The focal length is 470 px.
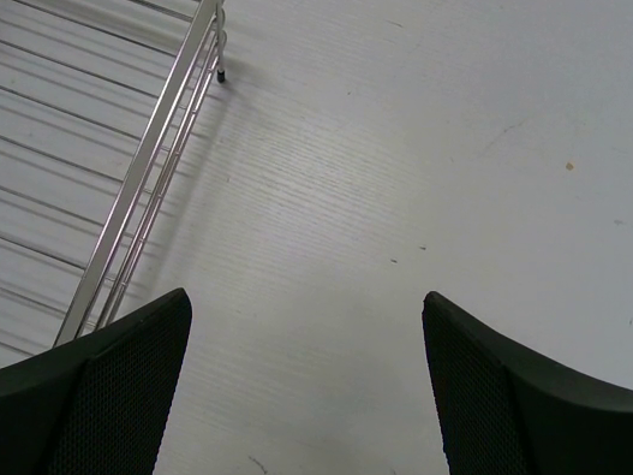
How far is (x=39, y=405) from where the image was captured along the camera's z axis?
0.231ft

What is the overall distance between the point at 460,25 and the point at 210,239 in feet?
0.79

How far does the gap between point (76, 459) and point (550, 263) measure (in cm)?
31.8

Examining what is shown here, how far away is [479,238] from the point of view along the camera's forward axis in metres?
0.33

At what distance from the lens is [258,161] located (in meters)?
0.33

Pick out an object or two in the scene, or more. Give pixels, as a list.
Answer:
- rack (157, 147)

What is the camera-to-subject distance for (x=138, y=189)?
0.748 ft

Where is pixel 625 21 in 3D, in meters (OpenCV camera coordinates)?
(0.230, -0.161, 0.347)

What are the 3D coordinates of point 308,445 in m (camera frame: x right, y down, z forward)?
(-0.005, 0.137, 0.306)

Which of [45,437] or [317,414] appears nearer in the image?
[45,437]

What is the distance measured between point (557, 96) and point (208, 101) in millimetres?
253

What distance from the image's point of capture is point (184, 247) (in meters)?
0.33

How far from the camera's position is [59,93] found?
339 millimetres

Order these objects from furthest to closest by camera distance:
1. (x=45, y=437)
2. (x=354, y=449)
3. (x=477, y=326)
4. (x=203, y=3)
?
(x=354, y=449), (x=203, y=3), (x=477, y=326), (x=45, y=437)

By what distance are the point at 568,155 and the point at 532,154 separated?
0.087ft

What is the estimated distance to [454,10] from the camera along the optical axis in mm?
348

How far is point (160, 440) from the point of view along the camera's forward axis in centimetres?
11.9

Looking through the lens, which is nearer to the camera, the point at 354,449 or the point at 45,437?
the point at 45,437
